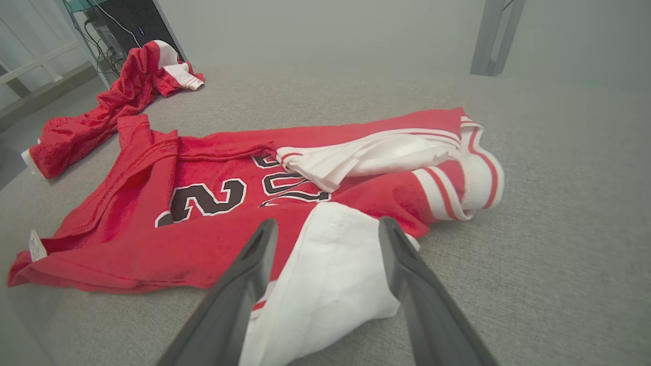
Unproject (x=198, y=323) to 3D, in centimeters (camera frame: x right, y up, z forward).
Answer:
(-3.1, -3.4, 6.1)

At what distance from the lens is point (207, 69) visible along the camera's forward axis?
509mm

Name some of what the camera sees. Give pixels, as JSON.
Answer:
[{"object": "little white care tag", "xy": [36, 244]}]

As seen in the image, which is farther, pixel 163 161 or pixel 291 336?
pixel 163 161

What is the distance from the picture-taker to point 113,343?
0.550 ft

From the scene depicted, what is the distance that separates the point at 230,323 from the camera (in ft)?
0.209

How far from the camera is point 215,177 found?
0.240 meters

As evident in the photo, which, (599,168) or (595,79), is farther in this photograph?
(595,79)

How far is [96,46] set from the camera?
1473 mm

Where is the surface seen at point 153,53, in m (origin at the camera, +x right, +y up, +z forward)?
(-0.276, 0.207, 0.398)

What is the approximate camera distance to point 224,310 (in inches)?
2.56

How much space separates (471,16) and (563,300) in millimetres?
564

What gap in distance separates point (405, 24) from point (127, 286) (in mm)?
656

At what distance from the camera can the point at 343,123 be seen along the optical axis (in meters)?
0.276

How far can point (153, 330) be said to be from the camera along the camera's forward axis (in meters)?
0.167

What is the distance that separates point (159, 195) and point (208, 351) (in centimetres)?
19.5

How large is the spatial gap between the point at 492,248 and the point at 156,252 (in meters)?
0.215

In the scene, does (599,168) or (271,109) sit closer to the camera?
(599,168)
